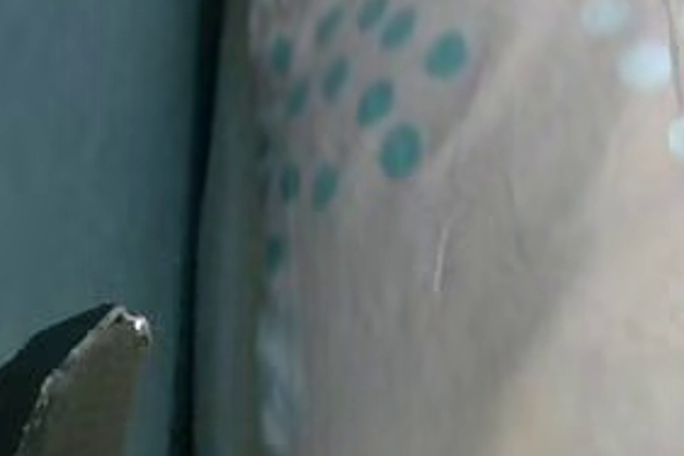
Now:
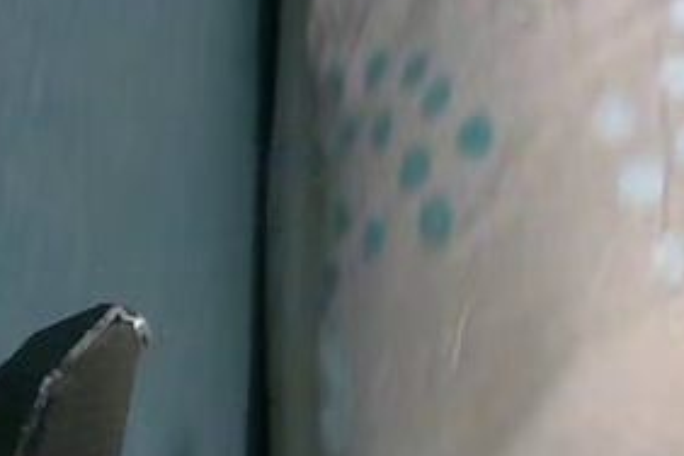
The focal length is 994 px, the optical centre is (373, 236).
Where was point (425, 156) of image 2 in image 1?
[387, 87]
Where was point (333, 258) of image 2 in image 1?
[281, 232]
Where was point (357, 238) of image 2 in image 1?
[307, 193]
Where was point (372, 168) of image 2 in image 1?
[326, 120]
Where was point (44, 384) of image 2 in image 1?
on the gripper
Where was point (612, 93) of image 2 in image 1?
out of view
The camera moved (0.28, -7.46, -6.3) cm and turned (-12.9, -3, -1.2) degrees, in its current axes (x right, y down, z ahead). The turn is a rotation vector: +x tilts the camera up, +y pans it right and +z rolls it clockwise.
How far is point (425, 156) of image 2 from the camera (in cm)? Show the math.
In image 1: (387, 87)
Lens distortion: small
Without the rotation = (387, 87) rotated by (12.9, 3, 1.2) degrees = (448, -154)
Shift in y = -154 - 156 = -310 px
Pixels from centre = -154 - 236 = -390 px
Depth = (focal length × move down - pixels from centre × move ahead) / shift = (994 × (-7.46) - (-390) × (-6.3)) / (-310) = (-7415.24 - 2457) / (-310) = -9872.24 / (-310) = 31.8 cm
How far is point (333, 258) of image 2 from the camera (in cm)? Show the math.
In image 1: (281, 232)
Lens distortion: small
Without the rotation = (281, 232) rotated by (12.9, 3, 1.2) degrees = (334, 3)
Shift in y = 3 - 258 = -255 px
Pixels from centre = 3 - 236 = -233 px
Depth = (focal length × move down - pixels from centre × move ahead) / shift = (994 × (-7.46) - (-233) × (-6.3)) / (-255) = (-7415.24 - 1467.9) / (-255) = -8883.14 / (-255) = 34.8 cm
